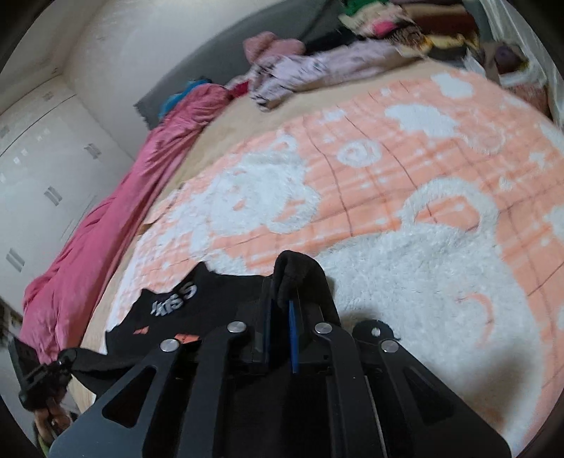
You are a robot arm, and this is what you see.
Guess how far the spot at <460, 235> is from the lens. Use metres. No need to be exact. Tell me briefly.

Estimated at 0.13 metres.

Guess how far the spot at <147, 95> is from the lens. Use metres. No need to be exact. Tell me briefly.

Estimated at 1.56 metres.

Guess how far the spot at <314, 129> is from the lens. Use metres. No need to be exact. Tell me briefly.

Estimated at 0.37 metres.

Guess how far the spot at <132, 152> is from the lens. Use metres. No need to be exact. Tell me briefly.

Estimated at 2.23 metres.

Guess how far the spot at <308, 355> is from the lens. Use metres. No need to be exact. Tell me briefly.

Estimated at 0.07 metres.

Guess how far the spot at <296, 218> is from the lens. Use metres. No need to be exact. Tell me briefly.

Estimated at 0.25 metres.

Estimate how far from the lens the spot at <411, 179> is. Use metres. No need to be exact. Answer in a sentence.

That's 0.19 metres.

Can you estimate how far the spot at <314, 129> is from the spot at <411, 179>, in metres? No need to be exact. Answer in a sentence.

They're about 0.24 metres apart.

